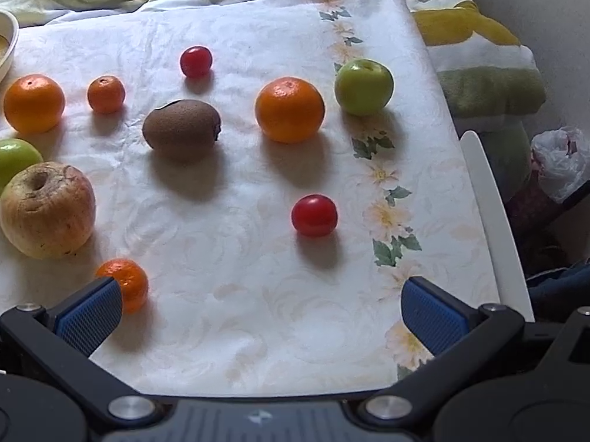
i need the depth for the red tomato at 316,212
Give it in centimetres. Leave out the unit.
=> 29.8
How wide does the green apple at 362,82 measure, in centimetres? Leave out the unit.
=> 5.0
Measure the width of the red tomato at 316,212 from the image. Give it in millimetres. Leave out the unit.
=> 32
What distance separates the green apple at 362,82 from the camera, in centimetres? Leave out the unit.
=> 35.1
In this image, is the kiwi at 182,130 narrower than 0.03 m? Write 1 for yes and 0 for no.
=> 0
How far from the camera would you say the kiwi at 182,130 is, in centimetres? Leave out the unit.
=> 32.6
